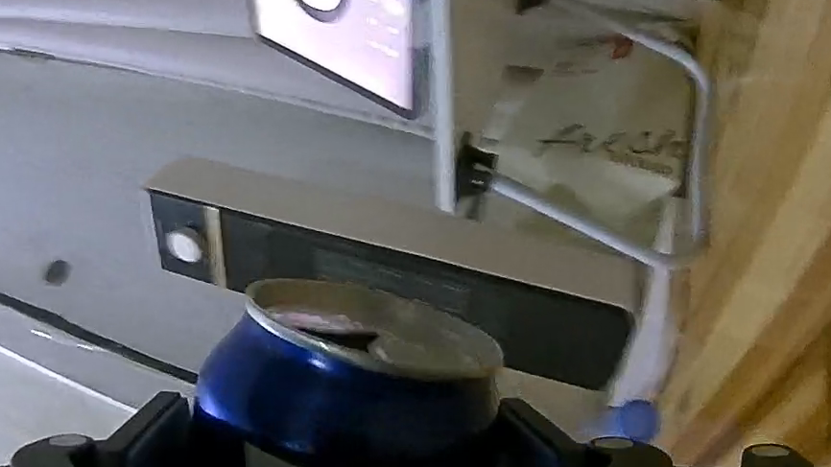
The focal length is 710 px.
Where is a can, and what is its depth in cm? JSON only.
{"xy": [340, 464], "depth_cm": 10.7}
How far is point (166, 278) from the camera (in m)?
0.959
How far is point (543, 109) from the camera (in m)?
0.772
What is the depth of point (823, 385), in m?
0.209
